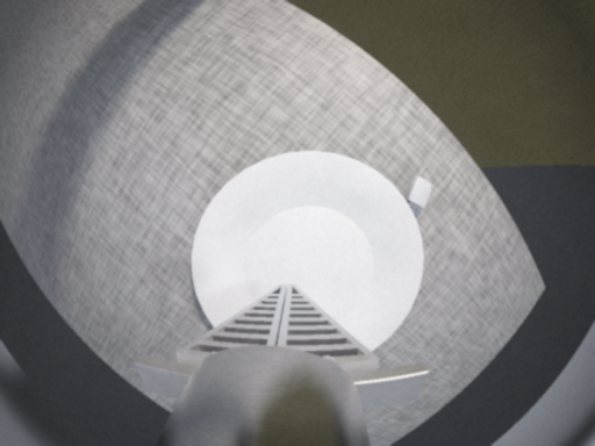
gap between jaw tips and the plate at (x=312, y=243)? In cm, please. A rough figure will do. Format: JSON -> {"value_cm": 7}
Compared with the jaws, is the plug at (x=418, y=194) on the left or the right? Format: JSON -> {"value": "right"}
What's the distance from the claw tips to the point at (x=152, y=84)? In cm, please. A rough figure will do. Format: JSON -> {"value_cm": 25}
Is the TCP nearer the point at (x=178, y=92) or the point at (x=374, y=115)? Format: JSON -> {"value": "point at (x=374, y=115)"}
From the tips of the fingers, how far forward along the approach axis is the plug at (x=418, y=194)? In cm, please. A rough figure will do. Format: JSON -> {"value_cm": 7}
